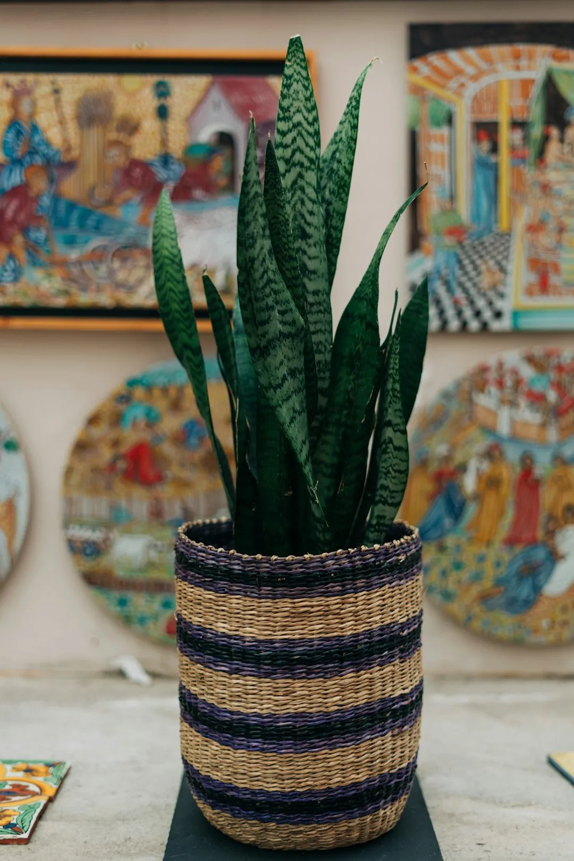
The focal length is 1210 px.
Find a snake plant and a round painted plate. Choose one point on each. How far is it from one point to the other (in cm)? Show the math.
Snake plant: pixel (298, 351), depth ≈ 107.2 cm
Round painted plate: pixel (144, 491), depth ≈ 150.7 cm
Difference in the image plane ≈ 23.9 cm
Depth difference = 150.7 − 107.2 = 43.5 cm
Straight-line distance = √(difference in the image plane² + depth difference²) = √(23.9² + 43.5²) = 49.6 cm
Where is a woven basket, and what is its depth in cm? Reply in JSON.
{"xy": [300, 686], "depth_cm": 107.3}
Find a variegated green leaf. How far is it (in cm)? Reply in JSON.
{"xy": [306, 201], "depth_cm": 110.3}
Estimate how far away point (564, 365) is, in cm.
150.7
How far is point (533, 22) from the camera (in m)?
1.476
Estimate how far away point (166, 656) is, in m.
1.537
